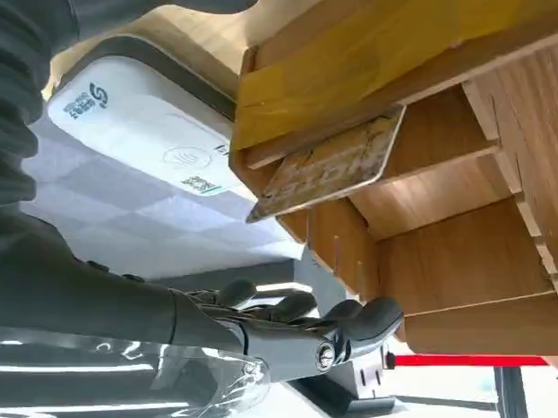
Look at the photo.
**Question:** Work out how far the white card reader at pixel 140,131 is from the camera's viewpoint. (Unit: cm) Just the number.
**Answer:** 22.5

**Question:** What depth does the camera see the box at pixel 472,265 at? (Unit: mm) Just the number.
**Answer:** 204

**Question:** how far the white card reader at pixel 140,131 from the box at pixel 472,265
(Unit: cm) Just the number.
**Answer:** 19.9

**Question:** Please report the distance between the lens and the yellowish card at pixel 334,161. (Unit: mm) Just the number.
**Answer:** 131

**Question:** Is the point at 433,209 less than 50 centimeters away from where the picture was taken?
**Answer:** Yep

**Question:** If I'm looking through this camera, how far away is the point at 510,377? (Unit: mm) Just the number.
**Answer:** 2650

